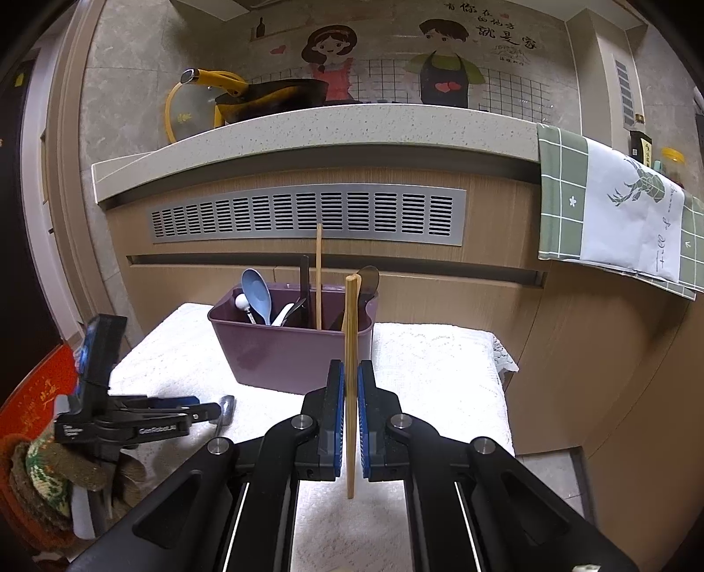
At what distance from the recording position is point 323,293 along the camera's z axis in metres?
0.323

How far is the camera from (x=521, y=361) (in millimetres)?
415

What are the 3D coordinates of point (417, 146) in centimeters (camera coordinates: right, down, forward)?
(8.6, -19.3, 29.8)

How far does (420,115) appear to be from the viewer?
0.260m

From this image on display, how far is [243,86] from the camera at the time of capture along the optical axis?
1.365ft

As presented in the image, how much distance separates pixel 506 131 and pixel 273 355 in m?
0.383

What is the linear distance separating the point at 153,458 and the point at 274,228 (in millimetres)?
364

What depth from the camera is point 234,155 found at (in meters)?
0.326

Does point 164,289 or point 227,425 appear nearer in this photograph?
point 227,425

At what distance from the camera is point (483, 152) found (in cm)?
26.7

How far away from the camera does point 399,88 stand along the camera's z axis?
26.68 inches

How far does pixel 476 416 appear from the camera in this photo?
0.265 meters

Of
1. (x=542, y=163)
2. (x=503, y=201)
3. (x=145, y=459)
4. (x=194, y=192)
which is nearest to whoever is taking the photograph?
(x=145, y=459)

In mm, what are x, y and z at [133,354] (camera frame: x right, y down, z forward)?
(-380, 99, 357)

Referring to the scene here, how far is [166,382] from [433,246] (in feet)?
1.422

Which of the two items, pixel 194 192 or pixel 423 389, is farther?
pixel 194 192

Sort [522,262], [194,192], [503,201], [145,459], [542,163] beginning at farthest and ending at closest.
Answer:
[194,192] → [522,262] → [503,201] → [542,163] → [145,459]

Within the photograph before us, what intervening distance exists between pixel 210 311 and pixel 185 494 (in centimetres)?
27.2

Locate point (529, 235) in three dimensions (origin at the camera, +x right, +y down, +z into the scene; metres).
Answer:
(0.257, -0.091, 0.318)

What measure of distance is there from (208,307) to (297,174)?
318 mm

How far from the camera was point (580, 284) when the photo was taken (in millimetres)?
326

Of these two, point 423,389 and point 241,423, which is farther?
point 423,389

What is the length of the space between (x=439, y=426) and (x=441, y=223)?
25.5cm
